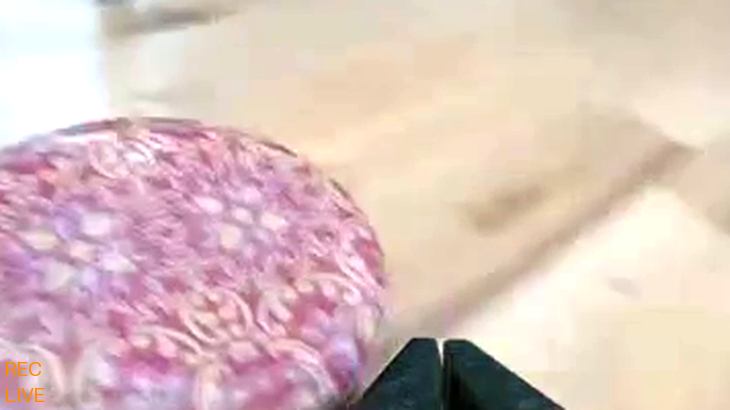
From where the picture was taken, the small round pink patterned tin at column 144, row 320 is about 8.4 centimetres away.
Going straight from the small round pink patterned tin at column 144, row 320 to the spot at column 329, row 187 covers 3.9 centimetres.
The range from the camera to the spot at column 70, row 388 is 7.6 centimetres.
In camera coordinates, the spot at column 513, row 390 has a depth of 8.2 centimetres.
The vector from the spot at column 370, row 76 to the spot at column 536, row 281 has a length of 8.8 centimetres.
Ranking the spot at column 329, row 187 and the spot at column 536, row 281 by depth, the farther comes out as the spot at column 536, row 281.
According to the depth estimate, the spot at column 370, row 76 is 21.0 centimetres from the camera.
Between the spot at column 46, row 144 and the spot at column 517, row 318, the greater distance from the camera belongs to the spot at column 517, row 318.
